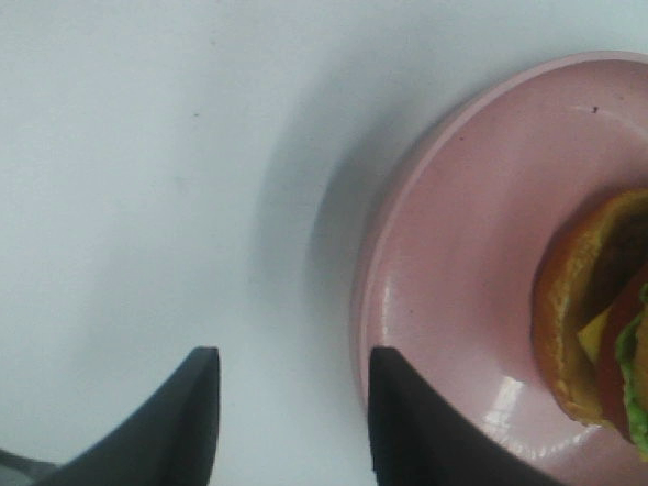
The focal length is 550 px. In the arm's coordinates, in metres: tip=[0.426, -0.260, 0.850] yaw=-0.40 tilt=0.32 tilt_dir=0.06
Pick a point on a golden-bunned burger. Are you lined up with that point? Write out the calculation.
Golden-bunned burger: at (599, 319)
Spot straight below the gripper: (221, 271)
Offset right in the image ≈ 0.131 m
Offset up in the image ≈ -0.014 m
Image right, in the arm's axes = (cos(yaw), sin(yaw)) = (cos(-0.40), sin(-0.40)) = (0.921, -0.389)
Image up, in the arm's axes = (-sin(yaw), cos(yaw)) = (0.389, 0.921)
Move = offset right × image right + offset up × image up = 0.131 × (0.921, -0.389) + (-0.014) × (0.389, 0.921) = (0.115, -0.064) m
New position = tip + move = (0.426, -0.260) + (0.115, -0.064) = (0.541, -0.324) m
Length of the move = √(0.115² + (-0.064)²) = 0.132 m
Lined up (within 0.02 m)? 0.132 ≥ 0.02, so no
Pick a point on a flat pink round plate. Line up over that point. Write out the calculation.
Flat pink round plate: at (461, 309)
Spot straight below the gripper: (221, 271)
Offset right in the image ≈ 0.101 m
Offset up in the image ≈ -0.021 m
Image right, in the arm's axes = (cos(yaw), sin(yaw)) = (cos(-0.40), sin(-0.40)) = (0.921, -0.389)
Image up, in the arm's axes = (-sin(yaw), cos(yaw)) = (0.389, 0.921)
Move = offset right × image right + offset up × image up = 0.101 × (0.921, -0.389) + (-0.021) × (0.389, 0.921) = (0.085, -0.059) m
New position = tip + move = (0.426, -0.260) + (0.085, -0.059) = (0.511, -0.319) m
Length of the move = √(0.085² + (-0.059)²) = 0.103 m
Lined up to begin with (within 0.02 m)? 0.103 ≥ 0.02, so no
